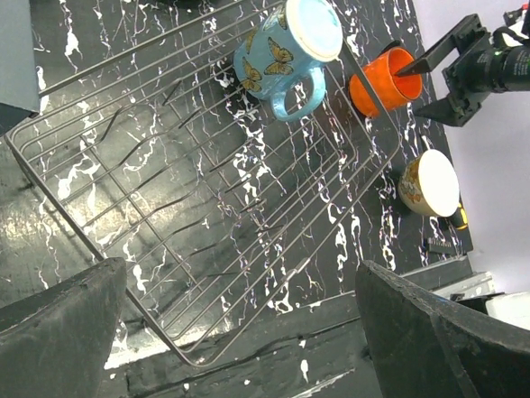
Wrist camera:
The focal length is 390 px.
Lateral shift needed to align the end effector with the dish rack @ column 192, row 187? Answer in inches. Just about 2.4 in left.
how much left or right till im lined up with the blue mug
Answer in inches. Approximately 1.8 in right.
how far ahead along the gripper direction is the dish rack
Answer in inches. Looks like 9.7 in.
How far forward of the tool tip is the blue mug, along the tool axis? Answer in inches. 13.2 in from the fingertips.
